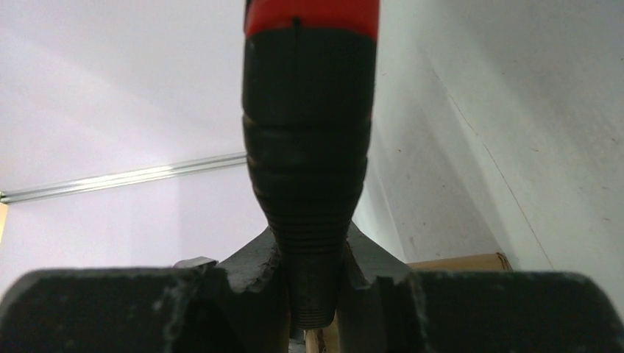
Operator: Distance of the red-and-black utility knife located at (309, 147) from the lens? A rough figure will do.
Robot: 0.06 m
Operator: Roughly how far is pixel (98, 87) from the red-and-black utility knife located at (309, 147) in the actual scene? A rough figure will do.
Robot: 0.71 m
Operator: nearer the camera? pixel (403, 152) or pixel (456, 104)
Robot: pixel (456, 104)
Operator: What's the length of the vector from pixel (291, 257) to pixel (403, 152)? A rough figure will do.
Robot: 0.25 m
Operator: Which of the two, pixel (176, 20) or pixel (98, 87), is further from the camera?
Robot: pixel (98, 87)
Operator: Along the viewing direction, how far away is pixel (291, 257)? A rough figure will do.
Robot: 0.09 m
